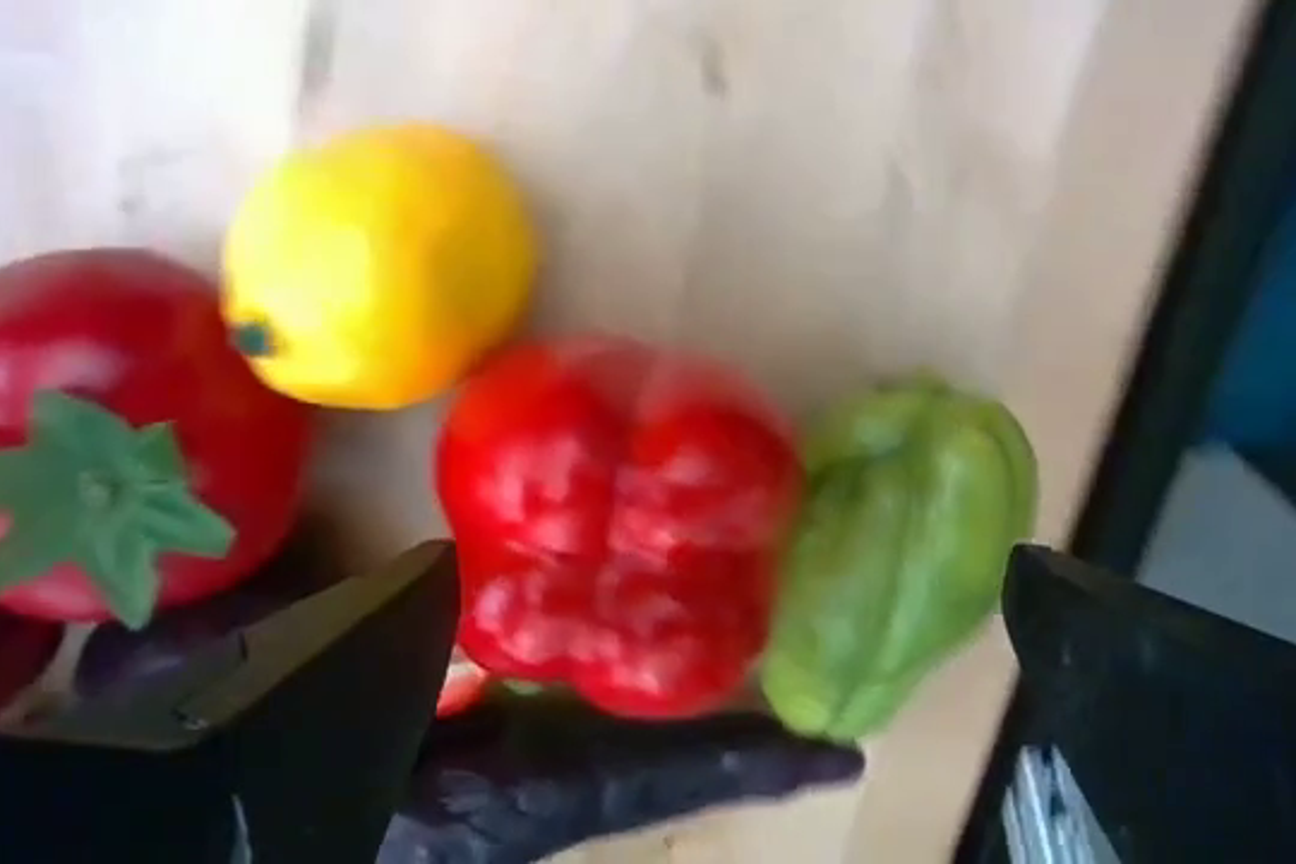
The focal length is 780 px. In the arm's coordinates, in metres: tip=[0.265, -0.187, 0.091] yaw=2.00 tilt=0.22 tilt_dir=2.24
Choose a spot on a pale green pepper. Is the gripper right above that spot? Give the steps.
Pale green pepper: at (901, 553)
Where the gripper would land: (653, 493)
Error right in the picture ≈ 0.068 m
Error up in the picture ≈ -0.031 m
Picture right, in the arm's axes = (cos(yaw), sin(yaw)) = (cos(2.00), sin(2.00)) = (-0.416, 0.909)
Picture up, in the arm's axes = (-sin(yaw), cos(yaw)) = (-0.909, -0.416)
Move = error right × picture right + error up × picture up = 0.068 × (-0.416, 0.909) + (-0.031) × (-0.909, -0.416) = (0.000, 0.075) m
Goal = tip + move = (0.265, -0.187) + (0.000, 0.075) = (0.265, -0.112) m
Length of the move = √(0.000² + 0.075²) = 0.075 m
Lined up (within 0.02 m)? 0.075 ≥ 0.02, so no
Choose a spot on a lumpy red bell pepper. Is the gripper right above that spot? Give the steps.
Lumpy red bell pepper: at (613, 558)
Where the gripper would land: (653, 493)
Error right in the picture ≈ -0.007 m
Error up in the picture ≈ -0.013 m
Picture right, in the arm's axes = (cos(yaw), sin(yaw)) = (cos(2.00), sin(2.00)) = (-0.416, 0.909)
Picture up, in the arm's axes = (-sin(yaw), cos(yaw)) = (-0.909, -0.416)
Move = error right × picture right + error up × picture up = -0.007 × (-0.416, 0.909) + (-0.013) × (-0.909, -0.416) = (0.015, -0.001) m
Goal = tip + move = (0.265, -0.187) + (0.015, -0.001) = (0.280, -0.188) m
Length of the move = √(0.015² + (-0.001)²) = 0.015 m
Lined up (within 0.02 m)? 0.015 < 0.02, so yes
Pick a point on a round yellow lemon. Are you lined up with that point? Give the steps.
Round yellow lemon: at (375, 260)
Where the gripper would land: (653, 493)
Error right in the picture ≈ -0.046 m
Error up in the picture ≈ 0.041 m
Picture right, in the arm's axes = (cos(yaw), sin(yaw)) = (cos(2.00), sin(2.00)) = (-0.416, 0.909)
Picture up, in the arm's axes = (-sin(yaw), cos(yaw)) = (-0.909, -0.416)
Move = error right × picture right + error up × picture up = -0.046 × (-0.416, 0.909) + 0.041 × (-0.909, -0.416) = (-0.018, -0.059) m
Goal = tip + move = (0.265, -0.187) + (-0.018, -0.059) = (0.247, -0.246) m
Length of the move = √((-0.018)² + (-0.059)²) = 0.062 m
Lined up (within 0.02 m)? 0.062 ≥ 0.02, so no
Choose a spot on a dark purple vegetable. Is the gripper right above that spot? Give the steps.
Dark purple vegetable: at (630, 764)
Where the gripper would land: (653, 493)
Error right in the picture ≈ 0.004 m
Error up in the picture ≈ -0.097 m
Picture right, in the arm's axes = (cos(yaw), sin(yaw)) = (cos(2.00), sin(2.00)) = (-0.416, 0.909)
Picture up, in the arm's axes = (-sin(yaw), cos(yaw)) = (-0.909, -0.416)
Move = error right × picture right + error up × picture up = 0.004 × (-0.416, 0.909) + (-0.097) × (-0.909, -0.416) = (0.087, 0.044) m
Goal = tip + move = (0.265, -0.187) + (0.087, 0.044) = (0.352, -0.143) m
Length of the move = √(0.087² + 0.044²) = 0.097 m
Lined up (within 0.02 m)? 0.097 ≥ 0.02, so no
